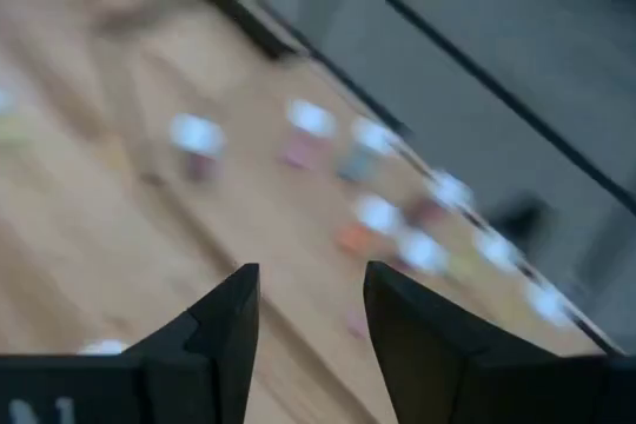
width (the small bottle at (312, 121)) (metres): 0.039
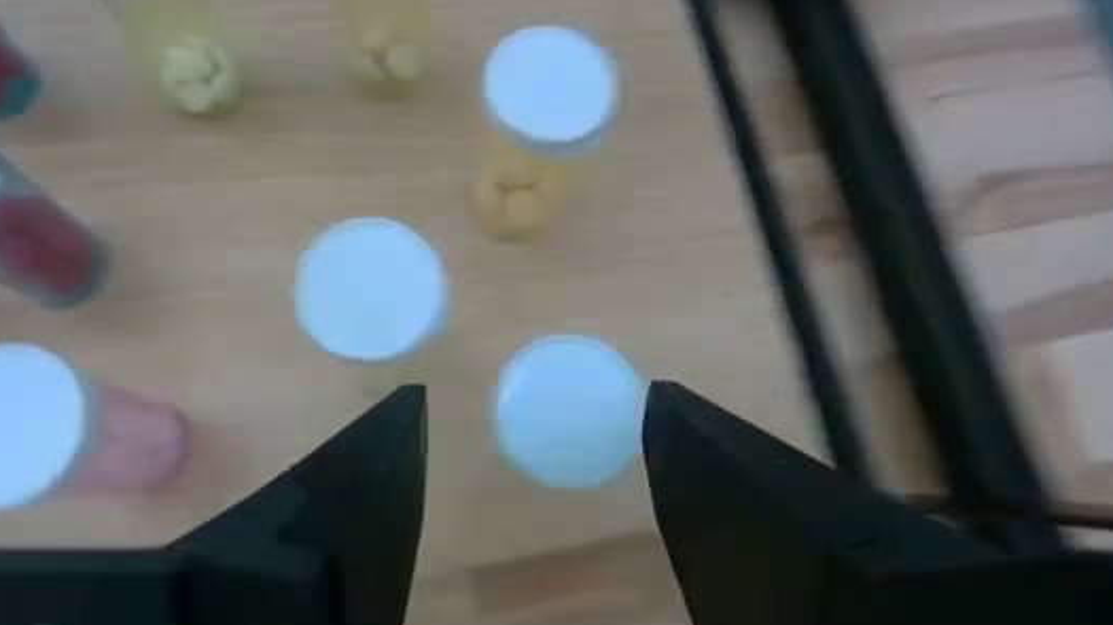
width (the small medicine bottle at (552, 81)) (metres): 0.023
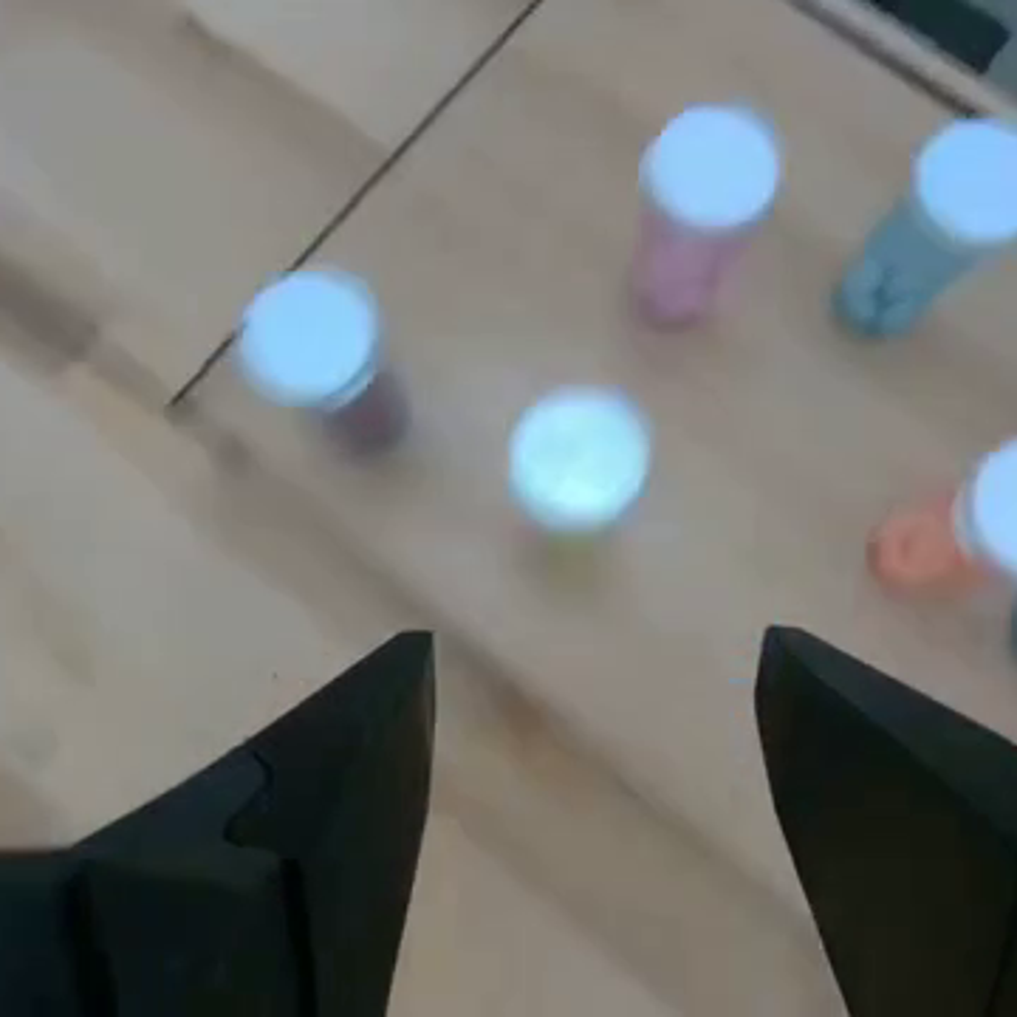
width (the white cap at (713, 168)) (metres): 0.028
